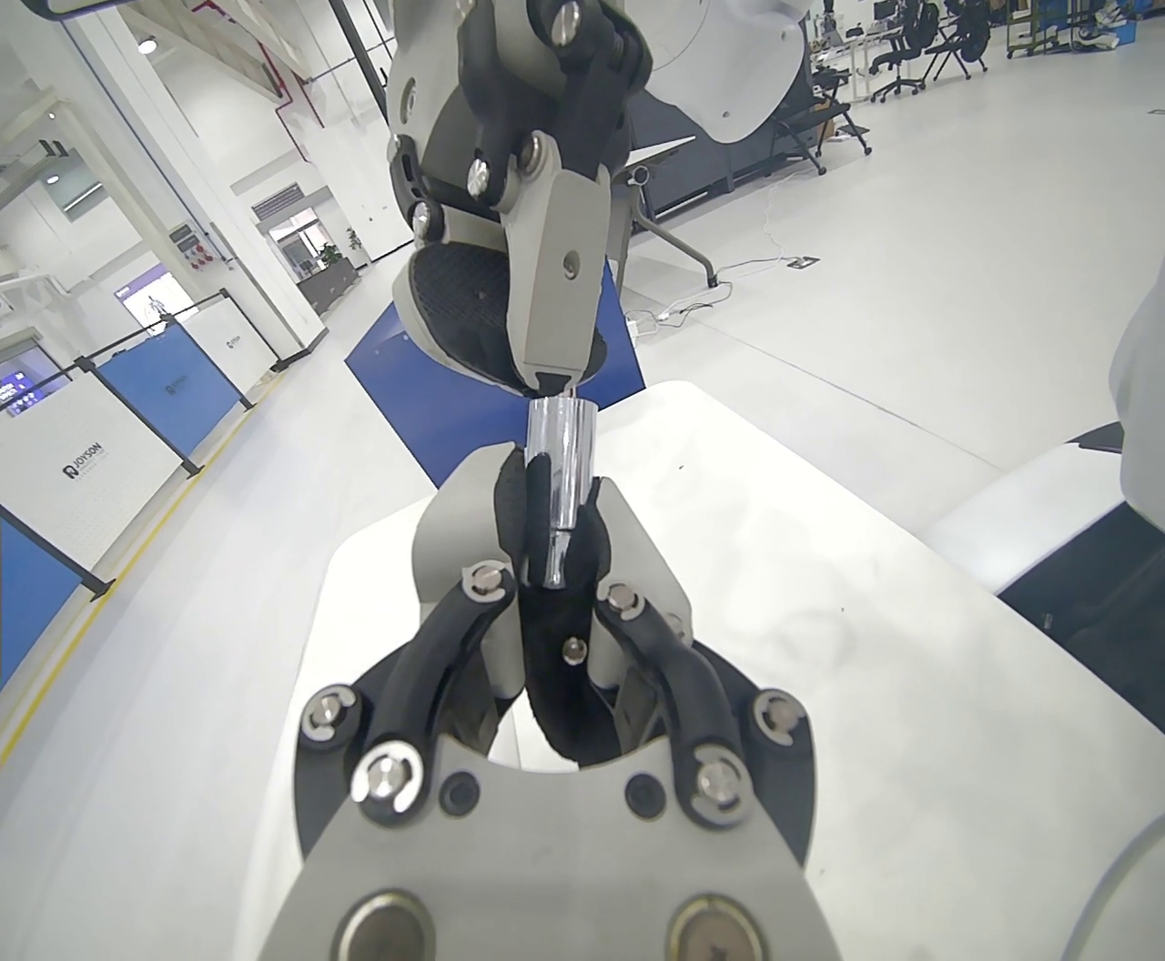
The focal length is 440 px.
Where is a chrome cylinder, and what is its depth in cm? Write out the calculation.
Pixel: (560, 429)
Opposite edges: (550, 588), (563, 396)
Span in the image = sqrt((563 - 550)^2 + (588 - 396)^2) = 192 px
Physical span ≈ 4.9 cm
Depth = focal length * physical span / span in the image = 440 * 4.9 / 192 = 11.2 cm
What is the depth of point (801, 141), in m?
3.367
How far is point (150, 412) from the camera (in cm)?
350.4
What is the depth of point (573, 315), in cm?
10.3
